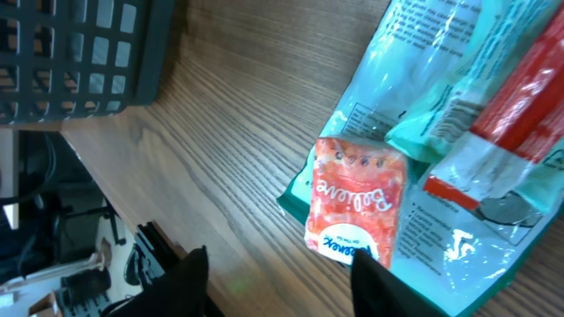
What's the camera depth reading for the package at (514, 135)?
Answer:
10.8cm
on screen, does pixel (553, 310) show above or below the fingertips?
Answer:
below
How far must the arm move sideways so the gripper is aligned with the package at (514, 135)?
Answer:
right by 9.0cm
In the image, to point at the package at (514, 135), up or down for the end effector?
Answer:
up
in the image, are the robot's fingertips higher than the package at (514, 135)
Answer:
no
